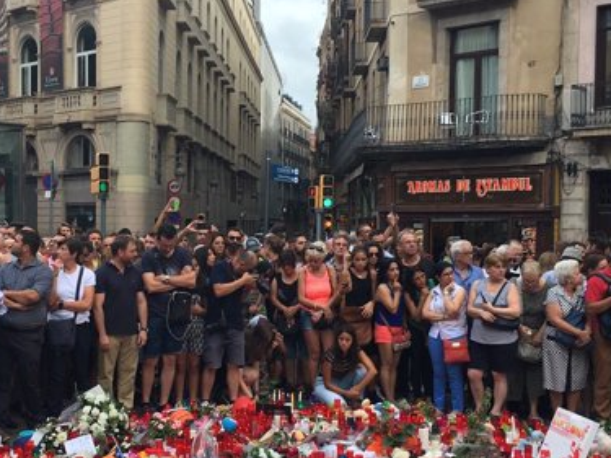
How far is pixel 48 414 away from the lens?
8.48 m

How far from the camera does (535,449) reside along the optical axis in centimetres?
692

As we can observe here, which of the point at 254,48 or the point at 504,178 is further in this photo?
the point at 254,48

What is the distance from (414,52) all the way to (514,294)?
14537 mm

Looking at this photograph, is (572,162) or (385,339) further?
(572,162)

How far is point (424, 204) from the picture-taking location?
2205 centimetres

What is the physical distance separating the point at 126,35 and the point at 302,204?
36.8 m

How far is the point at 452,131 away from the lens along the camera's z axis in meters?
21.7

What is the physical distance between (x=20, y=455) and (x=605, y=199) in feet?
54.5

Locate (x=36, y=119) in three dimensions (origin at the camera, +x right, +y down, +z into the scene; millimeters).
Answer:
(-10200, -4164, 30463)

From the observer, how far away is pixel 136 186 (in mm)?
28861

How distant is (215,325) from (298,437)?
2.19 m

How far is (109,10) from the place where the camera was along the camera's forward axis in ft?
95.9

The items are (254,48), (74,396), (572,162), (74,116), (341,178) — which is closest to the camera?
(74,396)

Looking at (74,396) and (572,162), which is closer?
(74,396)

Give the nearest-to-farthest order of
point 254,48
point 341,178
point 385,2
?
point 385,2, point 341,178, point 254,48

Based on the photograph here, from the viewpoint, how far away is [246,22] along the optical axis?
66112 millimetres

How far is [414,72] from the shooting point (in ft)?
73.5

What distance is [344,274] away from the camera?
374 inches

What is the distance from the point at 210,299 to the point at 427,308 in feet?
7.81

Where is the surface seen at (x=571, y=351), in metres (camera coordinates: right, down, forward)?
(2.70, 1.26, 8.78)

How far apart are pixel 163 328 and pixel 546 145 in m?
13.9

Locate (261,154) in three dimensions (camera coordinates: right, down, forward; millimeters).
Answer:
(-3836, -6406, 70762)
